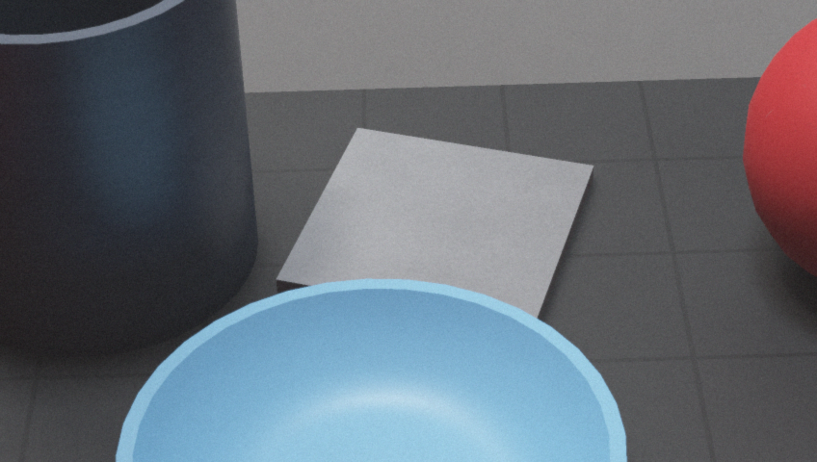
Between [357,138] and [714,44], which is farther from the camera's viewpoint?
[714,44]

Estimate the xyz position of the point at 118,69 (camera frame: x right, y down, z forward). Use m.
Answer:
(-0.054, -0.030, 0.367)

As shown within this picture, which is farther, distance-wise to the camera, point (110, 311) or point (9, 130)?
point (110, 311)

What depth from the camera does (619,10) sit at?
830 mm

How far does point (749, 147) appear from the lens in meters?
0.405

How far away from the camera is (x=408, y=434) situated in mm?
383

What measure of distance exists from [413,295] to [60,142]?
7.6 centimetres

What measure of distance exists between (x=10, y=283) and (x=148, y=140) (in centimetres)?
4.6

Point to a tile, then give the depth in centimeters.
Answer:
(442,218), 43.5 centimeters

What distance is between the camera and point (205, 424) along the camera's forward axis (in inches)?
14.84

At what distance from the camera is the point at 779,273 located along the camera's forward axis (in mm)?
424

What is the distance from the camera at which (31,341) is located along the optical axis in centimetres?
40.7

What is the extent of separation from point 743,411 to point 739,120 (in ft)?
0.325

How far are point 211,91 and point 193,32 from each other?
0.65 inches

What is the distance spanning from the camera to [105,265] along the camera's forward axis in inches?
15.48

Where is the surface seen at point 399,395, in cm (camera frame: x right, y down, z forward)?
(-0.2, 3.3, 39.0)

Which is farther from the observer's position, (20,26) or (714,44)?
(714,44)

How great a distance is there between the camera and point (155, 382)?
372 millimetres
